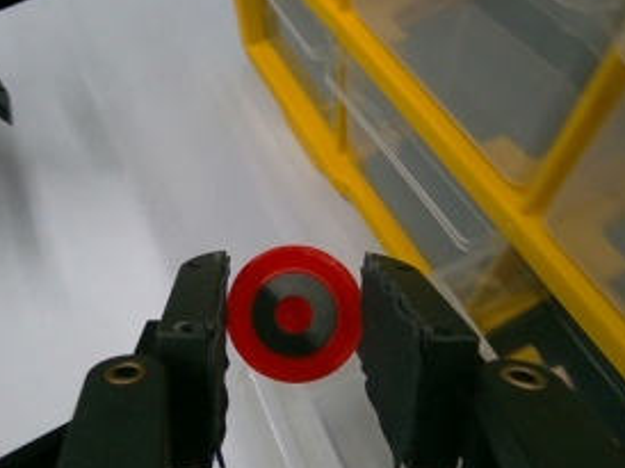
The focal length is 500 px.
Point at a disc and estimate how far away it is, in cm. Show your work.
Location: (295, 293)
Edges: (294, 247), (294, 382)
Apparent size = 382 - 247 = 135 px
True size: about 2.3 cm
Depth = focal length * true size / apparent size = 500 * 2.3 / 135 = 8.5 cm
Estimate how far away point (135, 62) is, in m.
0.413
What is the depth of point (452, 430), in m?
0.072
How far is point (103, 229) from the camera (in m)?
0.334
